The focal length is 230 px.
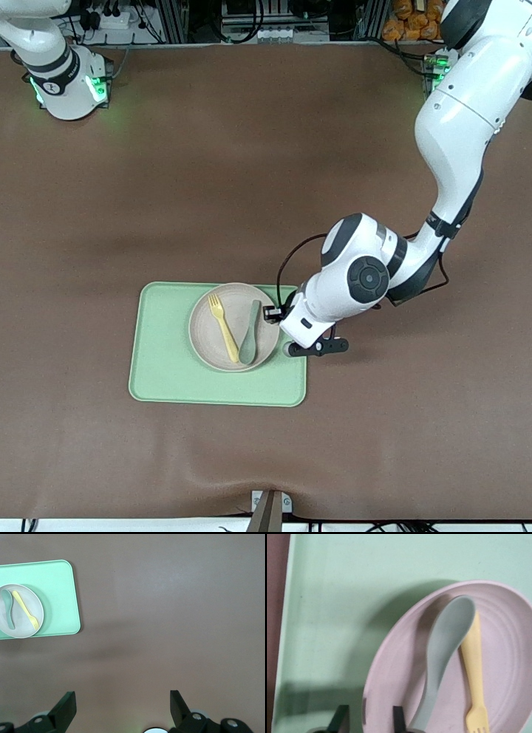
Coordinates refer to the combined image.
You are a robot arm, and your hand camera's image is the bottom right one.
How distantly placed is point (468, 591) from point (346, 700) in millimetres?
135

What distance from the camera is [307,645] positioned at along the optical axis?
0.161 m

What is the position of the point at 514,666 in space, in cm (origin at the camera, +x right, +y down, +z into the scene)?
(12.5, 3.6, 25.1)

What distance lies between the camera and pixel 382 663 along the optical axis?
17.4 centimetres

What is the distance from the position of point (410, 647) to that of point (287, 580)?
105 millimetres

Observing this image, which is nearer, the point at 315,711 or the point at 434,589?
the point at 315,711

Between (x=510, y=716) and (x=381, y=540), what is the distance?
0.231 meters

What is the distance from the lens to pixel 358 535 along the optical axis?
16.2 cm

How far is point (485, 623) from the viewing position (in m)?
0.224

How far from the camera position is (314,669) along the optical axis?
0.545 feet

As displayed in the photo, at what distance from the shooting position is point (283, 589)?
150mm

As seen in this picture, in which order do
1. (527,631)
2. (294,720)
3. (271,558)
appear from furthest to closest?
(527,631)
(294,720)
(271,558)

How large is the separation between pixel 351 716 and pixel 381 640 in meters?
0.070

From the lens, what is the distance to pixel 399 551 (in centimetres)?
17.8

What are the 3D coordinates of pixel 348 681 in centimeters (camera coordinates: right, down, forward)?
(-4.2, 3.9, 18.0)

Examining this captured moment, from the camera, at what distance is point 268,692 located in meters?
0.159

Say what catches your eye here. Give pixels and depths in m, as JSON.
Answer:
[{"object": "fork", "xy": [474, 675], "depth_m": 0.225}, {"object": "tray", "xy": [348, 569], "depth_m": 0.163}]

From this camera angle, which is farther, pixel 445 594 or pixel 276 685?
pixel 445 594
